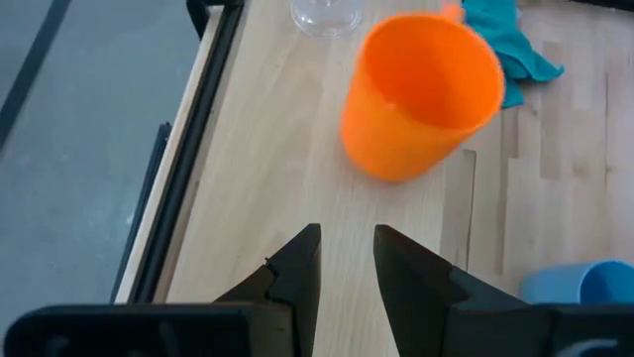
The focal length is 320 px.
What sign is the orange mug's horizontal offset from centre if rightward counts as positive, negative or positive?
Positive.
An arrow drawn on the photo from the blue cup to the orange mug points which way horizontally, left or right?
Left.
Picture a shutter sliding up over the image from the bottom. Which gets covered first: the orange mug or the blue cup?
The blue cup.
If the photo were a map with north at the top, would the blue cup be north of the orange mug?
No.
For a time-of-flight sensor at the lens, would the blue cup or the orange mug return its echo earlier? Answer the blue cup or the orange mug.
The orange mug.
